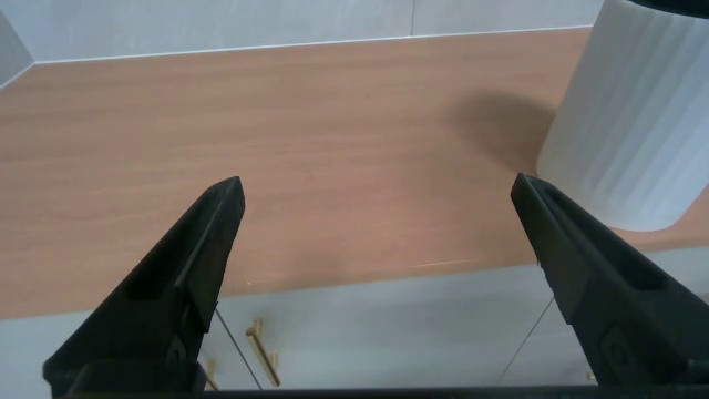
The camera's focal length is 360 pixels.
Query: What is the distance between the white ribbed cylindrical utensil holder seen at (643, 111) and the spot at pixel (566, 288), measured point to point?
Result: Best guess: 278mm.
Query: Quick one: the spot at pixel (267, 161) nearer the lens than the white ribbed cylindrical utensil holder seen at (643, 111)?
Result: no
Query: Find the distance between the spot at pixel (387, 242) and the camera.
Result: That's 343mm.
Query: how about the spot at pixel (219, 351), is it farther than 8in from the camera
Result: yes
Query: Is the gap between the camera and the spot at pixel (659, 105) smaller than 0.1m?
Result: no
